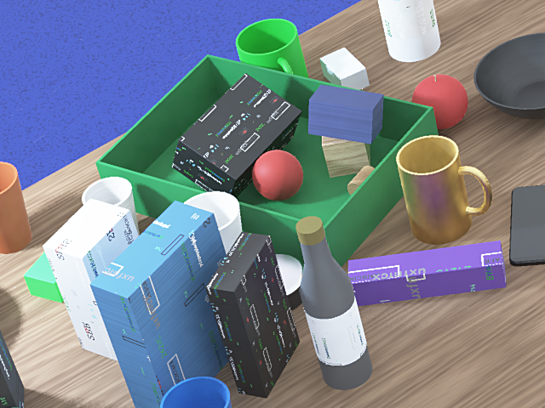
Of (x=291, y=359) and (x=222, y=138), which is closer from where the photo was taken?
(x=291, y=359)

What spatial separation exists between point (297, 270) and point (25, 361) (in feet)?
1.187

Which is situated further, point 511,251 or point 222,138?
point 222,138

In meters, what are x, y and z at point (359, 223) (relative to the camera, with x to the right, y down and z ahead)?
(0.111, 0.025, 2.351)

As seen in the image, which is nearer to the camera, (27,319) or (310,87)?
(27,319)

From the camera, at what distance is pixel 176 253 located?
6.933ft

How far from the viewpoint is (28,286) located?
241.7 centimetres

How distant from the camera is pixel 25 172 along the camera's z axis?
3.862 metres

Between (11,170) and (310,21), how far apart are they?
168.9 cm

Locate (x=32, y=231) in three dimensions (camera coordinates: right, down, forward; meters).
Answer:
(-0.328, 0.038, 2.534)

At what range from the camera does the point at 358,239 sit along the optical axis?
235.8cm

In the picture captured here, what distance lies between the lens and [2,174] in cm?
249.8

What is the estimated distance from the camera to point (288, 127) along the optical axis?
2498 mm

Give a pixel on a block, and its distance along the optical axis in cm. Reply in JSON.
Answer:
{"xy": [346, 114], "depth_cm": 241.7}

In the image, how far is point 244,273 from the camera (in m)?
2.099

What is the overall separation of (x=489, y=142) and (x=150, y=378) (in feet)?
1.997

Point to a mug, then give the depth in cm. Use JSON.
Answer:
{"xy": [438, 189], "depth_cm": 227.8}

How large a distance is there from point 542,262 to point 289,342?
325mm

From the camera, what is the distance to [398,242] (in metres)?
2.353
